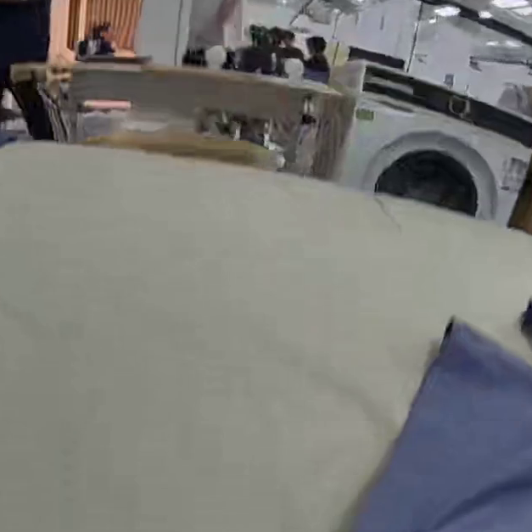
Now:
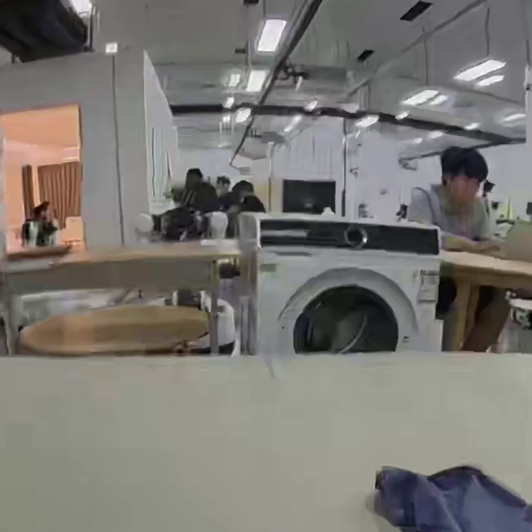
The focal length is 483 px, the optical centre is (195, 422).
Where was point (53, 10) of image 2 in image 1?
out of view
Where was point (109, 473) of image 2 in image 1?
[258, 248]
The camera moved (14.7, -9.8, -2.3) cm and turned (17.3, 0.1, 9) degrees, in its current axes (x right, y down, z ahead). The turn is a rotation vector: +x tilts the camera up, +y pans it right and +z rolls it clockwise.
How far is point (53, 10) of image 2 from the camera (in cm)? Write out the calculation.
In image 1: out of view, so can't triangulate
Estimated depth ≈ 372.8 cm
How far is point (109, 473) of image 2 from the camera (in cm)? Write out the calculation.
In image 1: (258, 248)
Lens distortion: too large to triangulate
Estimated depth ≈ 54.3 cm
